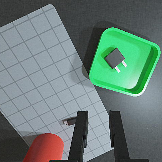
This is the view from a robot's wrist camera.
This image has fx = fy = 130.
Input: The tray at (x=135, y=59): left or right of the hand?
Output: I'm going with right.
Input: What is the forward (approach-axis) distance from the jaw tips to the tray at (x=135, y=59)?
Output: About 22.3 cm, forward only.
